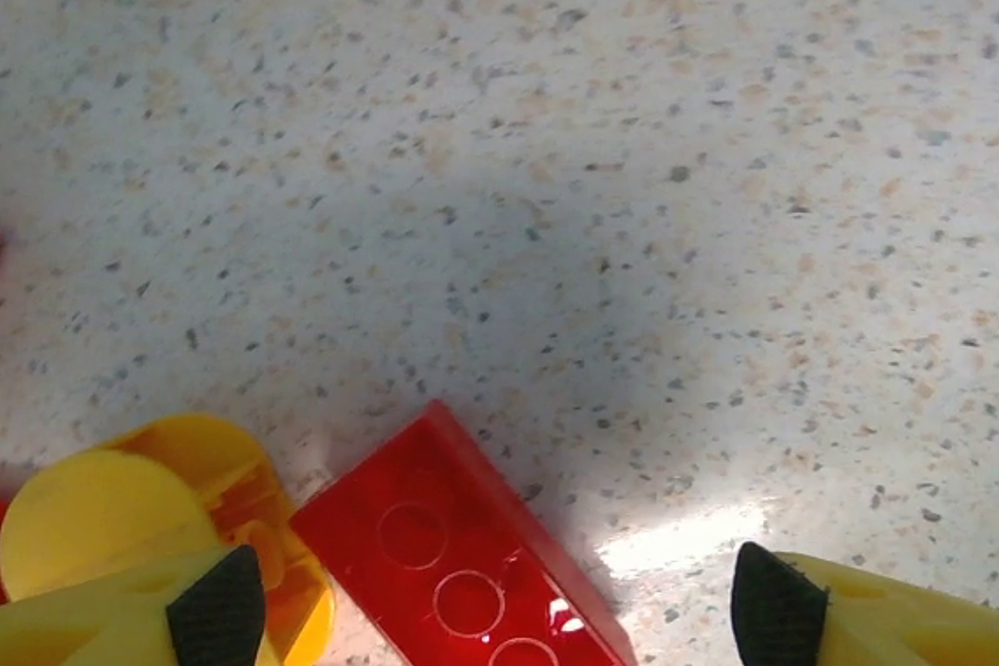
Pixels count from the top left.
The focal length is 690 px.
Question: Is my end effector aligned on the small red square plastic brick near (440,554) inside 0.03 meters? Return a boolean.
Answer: true

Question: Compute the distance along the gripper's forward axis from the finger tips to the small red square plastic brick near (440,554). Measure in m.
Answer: 0.021 meters

